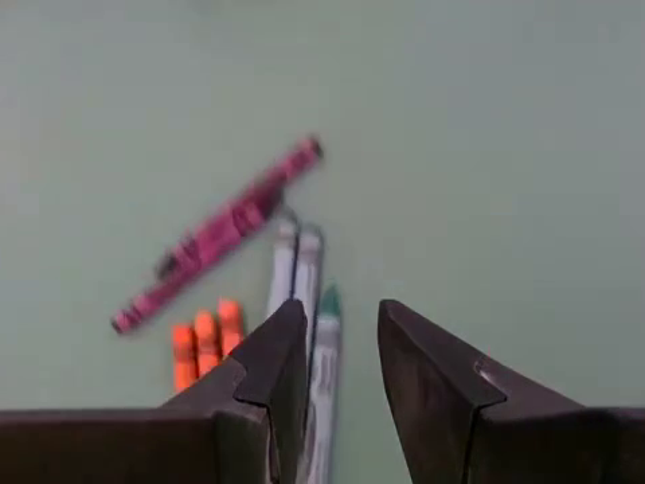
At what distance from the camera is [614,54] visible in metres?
0.188

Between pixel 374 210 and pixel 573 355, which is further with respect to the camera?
pixel 374 210

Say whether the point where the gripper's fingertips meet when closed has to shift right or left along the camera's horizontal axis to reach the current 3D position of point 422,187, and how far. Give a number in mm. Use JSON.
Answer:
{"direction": "right", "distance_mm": 37}

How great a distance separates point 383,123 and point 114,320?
6.03 inches

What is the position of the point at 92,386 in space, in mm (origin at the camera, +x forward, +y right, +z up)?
(189, -104, -65)

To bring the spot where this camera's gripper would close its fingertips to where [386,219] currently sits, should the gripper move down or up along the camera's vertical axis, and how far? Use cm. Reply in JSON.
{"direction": "up", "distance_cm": 2.9}

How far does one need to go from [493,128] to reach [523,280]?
6.6cm

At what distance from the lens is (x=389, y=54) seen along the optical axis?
0.211 m

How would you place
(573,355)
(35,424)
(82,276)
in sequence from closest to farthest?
(35,424)
(573,355)
(82,276)

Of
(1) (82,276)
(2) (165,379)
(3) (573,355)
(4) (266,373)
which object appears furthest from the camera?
(1) (82,276)

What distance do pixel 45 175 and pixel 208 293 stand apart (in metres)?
0.126

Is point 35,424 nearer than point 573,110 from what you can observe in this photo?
Yes

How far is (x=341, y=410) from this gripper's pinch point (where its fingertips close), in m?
0.069

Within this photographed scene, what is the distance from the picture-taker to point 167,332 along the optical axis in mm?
189

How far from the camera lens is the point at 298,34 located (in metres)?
0.226

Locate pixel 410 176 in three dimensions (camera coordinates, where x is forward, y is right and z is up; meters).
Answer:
(0.189, 0.037, 0.028)

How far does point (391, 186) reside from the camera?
190mm

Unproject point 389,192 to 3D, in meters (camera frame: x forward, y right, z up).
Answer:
(0.189, 0.028, 0.021)

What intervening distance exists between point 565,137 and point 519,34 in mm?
55

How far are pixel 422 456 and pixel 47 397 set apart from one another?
186 millimetres

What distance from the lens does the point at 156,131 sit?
0.739 feet

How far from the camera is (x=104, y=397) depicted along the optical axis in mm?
186

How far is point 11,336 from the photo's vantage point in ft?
0.671

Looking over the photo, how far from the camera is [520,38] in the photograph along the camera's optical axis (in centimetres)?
19.9

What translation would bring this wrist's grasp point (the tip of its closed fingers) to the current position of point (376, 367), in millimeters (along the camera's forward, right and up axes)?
(54, 16, -27)

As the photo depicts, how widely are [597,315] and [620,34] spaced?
12.2 centimetres

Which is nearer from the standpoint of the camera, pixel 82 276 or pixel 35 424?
pixel 35 424
